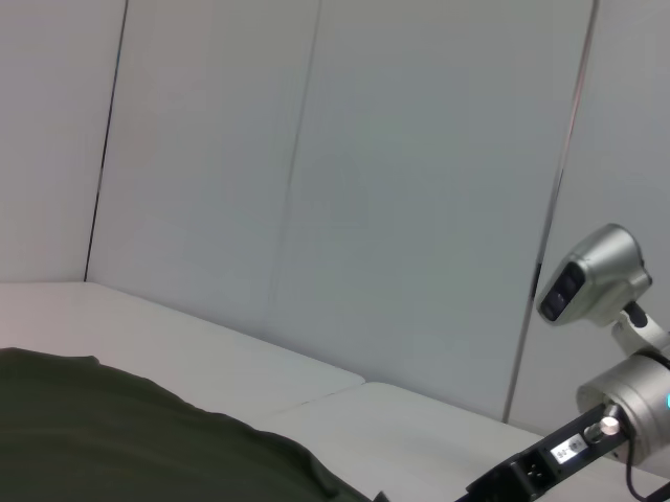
The camera is separated from the spot at (255,73) by 100.2 cm.
For the spot at (174,92) versus the spot at (461,178), the deeper object is the spot at (174,92).
The spot at (330,293) has a depth from the camera of 93.7 cm.
Looking at the spot at (527,99) and the spot at (170,62), what sits nearer the lens is the spot at (527,99).
In camera coordinates, the spot at (30,137) has a depth of 102.1 cm.
